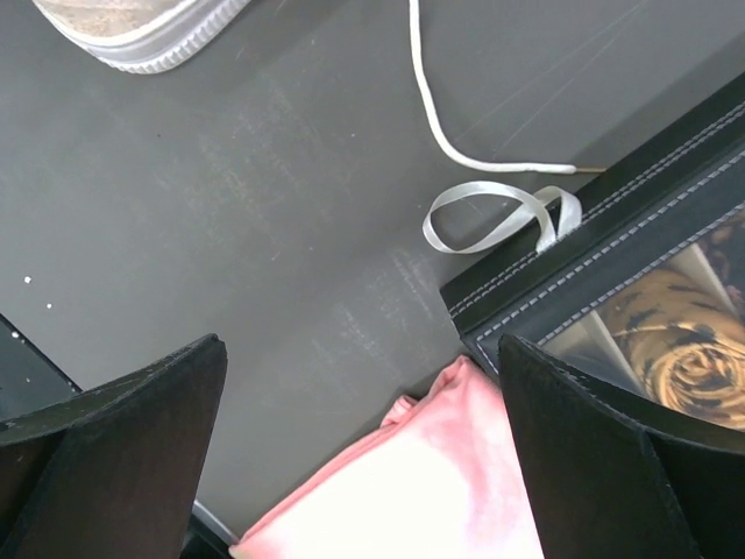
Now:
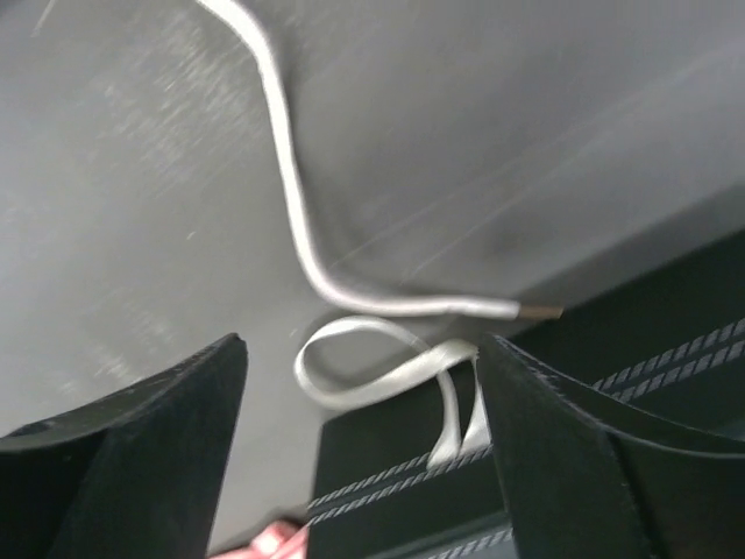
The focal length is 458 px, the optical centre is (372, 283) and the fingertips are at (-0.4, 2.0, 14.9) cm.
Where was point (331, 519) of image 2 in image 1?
[471, 305]
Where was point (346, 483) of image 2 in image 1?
[475, 289]
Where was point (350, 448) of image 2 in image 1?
[471, 280]
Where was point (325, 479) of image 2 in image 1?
[455, 298]
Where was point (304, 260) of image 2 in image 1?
[436, 136]
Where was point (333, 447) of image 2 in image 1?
[455, 288]
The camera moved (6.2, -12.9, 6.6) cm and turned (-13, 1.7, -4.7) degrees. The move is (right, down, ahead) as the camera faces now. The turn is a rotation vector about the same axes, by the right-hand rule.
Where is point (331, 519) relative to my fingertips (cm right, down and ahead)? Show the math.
In image 1: (471, 305)
Lens distortion: small
Corrected for the turn = (471, 305) rotated by (13, -1.7, 4.7) degrees = (460, 208)
Disparity in y = 208 - 519 = -311 px
Pixels from centre = 208 - 283 = -75 px
Depth = (focal length * move down - pixels from centre * move ahead) / disparity = (458 * (-12.9) - (-75) * 6.6) / (-311) = (-5908.2 - (-495)) / (-311) = -5413.2 / (-311) = 17.4 cm
Right of the camera = (x - centre x) * depth / focal length = (331 - 372) * 17.4 / 458 = -1.6 cm
Down from the camera = (y - centre y) * depth / focal length = (519 - 283) * 17.4 / 458 = 9.0 cm
Offset = (right, down, depth) - fingertips = (-1.6, 9.0, 17.4) - (-0.4, 2.0, 14.9) = (-1.2, 7.0, 2.5) cm
Between the fingers? no
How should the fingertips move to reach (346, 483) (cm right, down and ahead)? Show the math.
In image 1: (475, 289)
Lens distortion: small
Corrected for the turn = (475, 289) rotated by (13, -1.7, 4.7) degrees = (466, 192)
Disparity in y = 192 - 483 = -291 px
Pixels from centre = 192 - 283 = -91 px
Depth = (focal length * move down - pixels from centre * move ahead) / disparity = (458 * (-12.9) - (-91) * 6.6) / (-291) = (-5908.2 - (-600.6)) / (-291) = -5307.6 / (-291) = 18.2 cm
Right of the camera = (x - centre x) * depth / focal length = (346 - 372) * 18.2 / 458 = -1.0 cm
Down from the camera = (y - centre y) * depth / focal length = (483 - 283) * 18.2 / 458 = 7.9 cm
Offset = (right, down, depth) - fingertips = (-1.0, 7.9, 18.2) - (-0.4, 2.0, 14.9) = (-0.6, 5.9, 3.3) cm
Between the fingers? no
